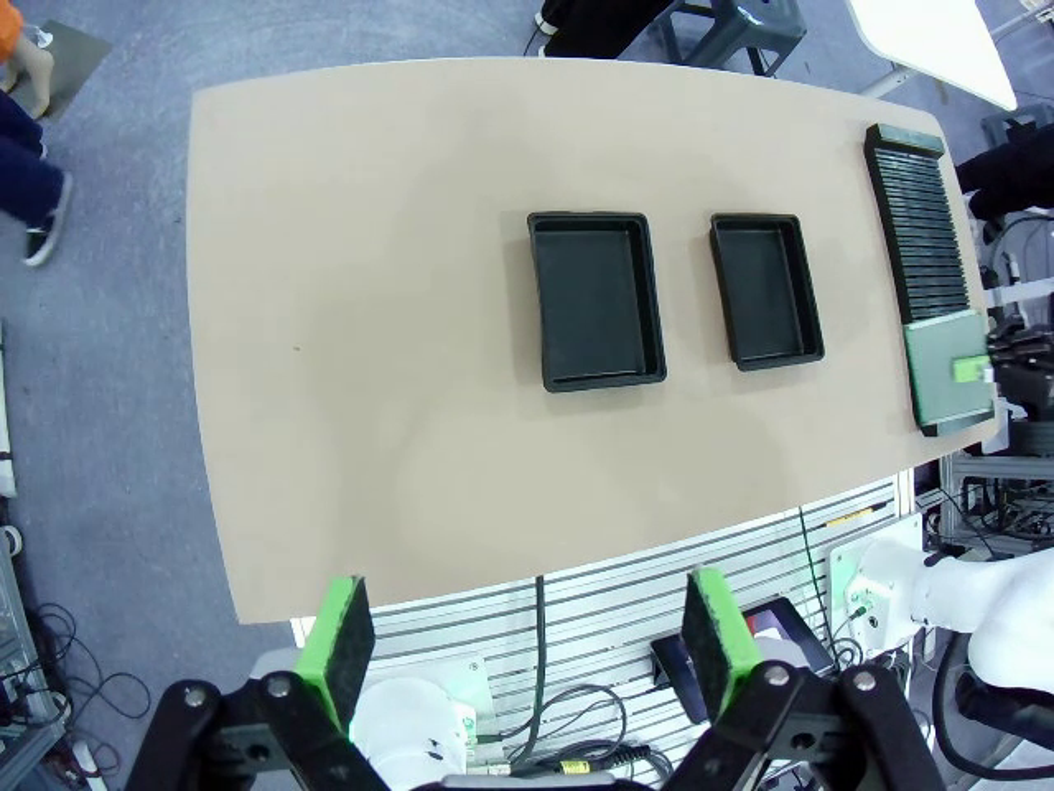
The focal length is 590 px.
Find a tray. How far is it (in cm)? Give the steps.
Position in the image: (601, 336)
Edges: (540, 303), (655, 292)
Size in pixels = sqrt((655 - 540)**2 + (303 - 292)**2) = 116 px
Actual size ~ 12.8 cm
Depth = focal length * actual size / size in pixels = 590 * 12.8 / 116 = 65.1 cm
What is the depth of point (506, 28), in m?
1.535
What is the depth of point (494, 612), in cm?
74.2
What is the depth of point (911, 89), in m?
2.072
